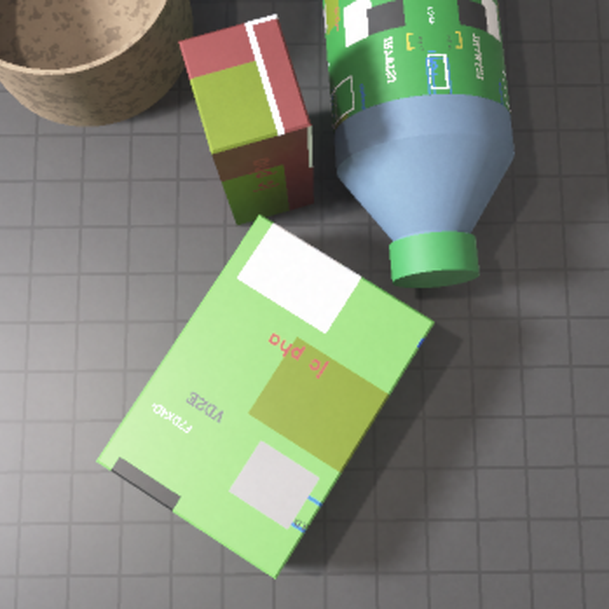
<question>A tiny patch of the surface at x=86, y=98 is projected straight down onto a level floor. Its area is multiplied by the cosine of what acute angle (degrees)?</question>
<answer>~89 deg</answer>
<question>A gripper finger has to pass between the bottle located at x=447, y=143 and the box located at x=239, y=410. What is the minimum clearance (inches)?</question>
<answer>~0.2 inches</answer>
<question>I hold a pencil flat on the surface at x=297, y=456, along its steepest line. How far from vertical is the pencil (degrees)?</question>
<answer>~90 deg</answer>
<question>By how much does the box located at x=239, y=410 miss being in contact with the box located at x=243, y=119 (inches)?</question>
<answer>~0.3 inches</answer>
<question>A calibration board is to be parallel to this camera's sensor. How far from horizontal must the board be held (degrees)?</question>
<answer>~10 deg</answer>
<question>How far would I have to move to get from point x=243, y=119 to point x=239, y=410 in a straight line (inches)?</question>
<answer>~3.7 inches</answer>
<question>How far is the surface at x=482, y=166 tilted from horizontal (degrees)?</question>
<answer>~51 deg</answer>
